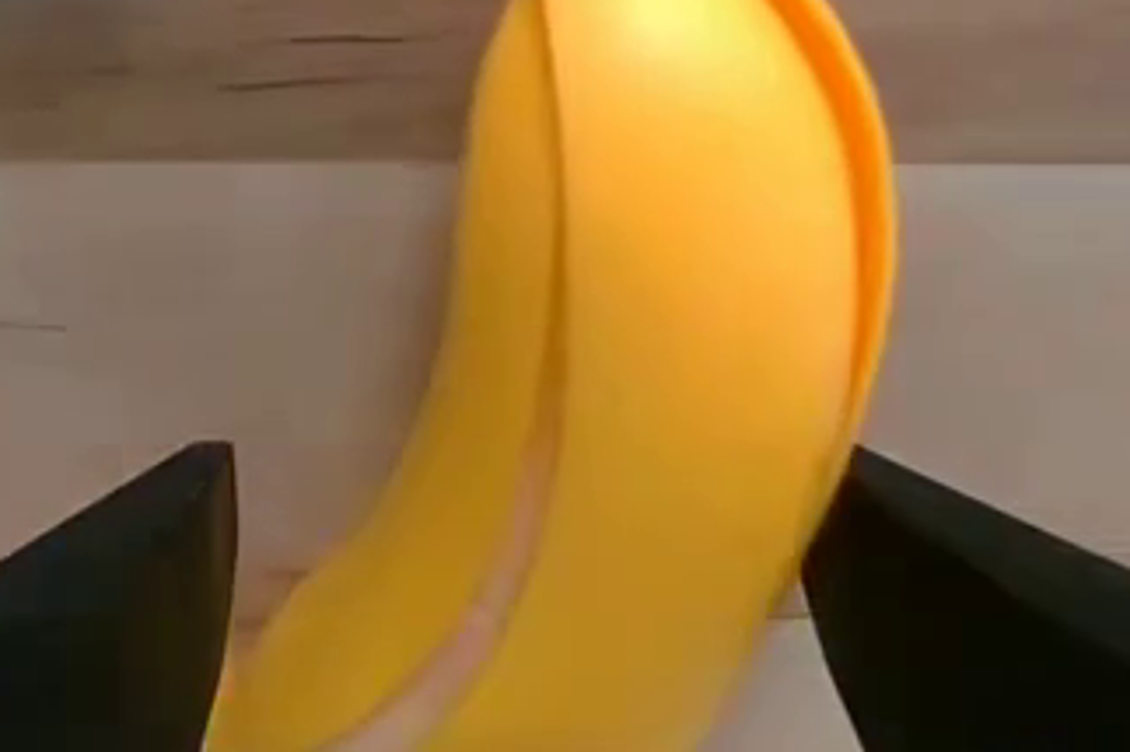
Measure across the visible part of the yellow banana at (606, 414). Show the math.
Real span ≈ 3.4 cm
Edges: (437, 351), (830, 499)
Span in the image = √((830 − 437)² + (499 − 351)²) = 420 px
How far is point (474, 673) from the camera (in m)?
0.092
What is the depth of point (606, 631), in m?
0.090
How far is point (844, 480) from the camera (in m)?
0.095
